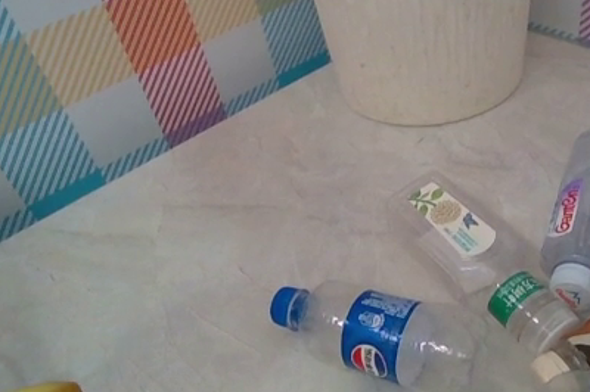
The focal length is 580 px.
[request] Camera-to-blue-labelled bottle at pixel (407, 342) range? Tell me briefly.
[reply] Roughly 36.4 cm from the viewpoint.
[request] Camera-to-green label at pixel (515, 291) range? Tell me briefly.
[reply] Roughly 39.5 cm from the viewpoint.
[request] Give your best guess for how wide the blue-labelled bottle at pixel (407, 342) is. Tell me briefly.
[reply] Best guess: 5.3 cm.
